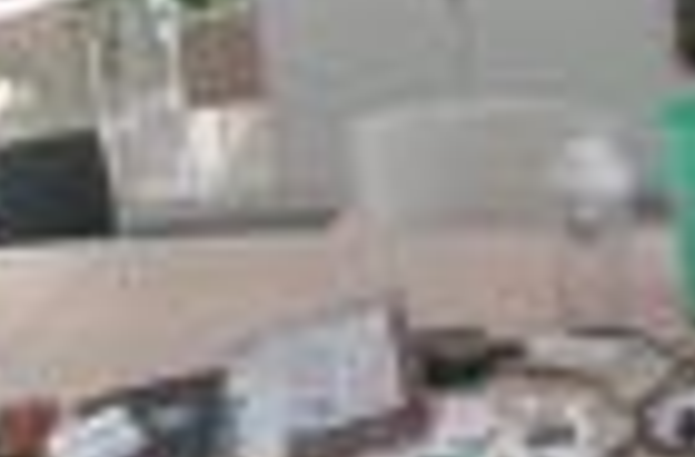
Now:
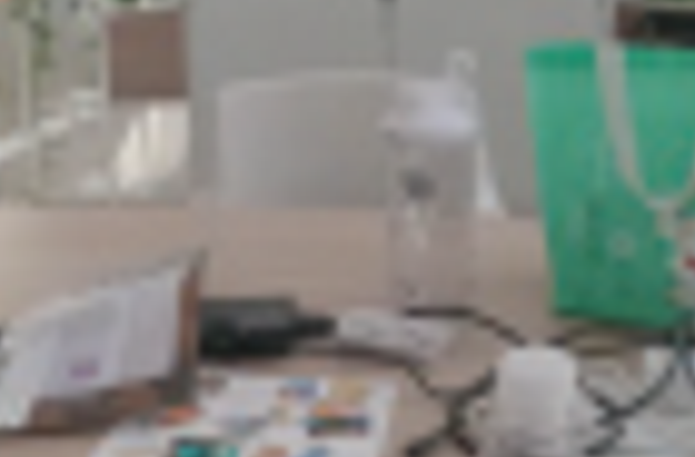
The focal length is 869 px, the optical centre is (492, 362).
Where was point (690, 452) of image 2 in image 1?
out of view
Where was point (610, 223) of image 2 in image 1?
out of view
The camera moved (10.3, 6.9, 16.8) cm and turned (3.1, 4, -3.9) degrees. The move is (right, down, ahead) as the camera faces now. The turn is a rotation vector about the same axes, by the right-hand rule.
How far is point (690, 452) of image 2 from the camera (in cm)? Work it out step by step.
Match in image 1: out of view, so can't triangulate
Estimated depth ~ 59.4 cm
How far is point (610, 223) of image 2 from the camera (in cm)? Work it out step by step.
Match in image 1: out of view, so can't triangulate
Estimated depth ~ 75.6 cm
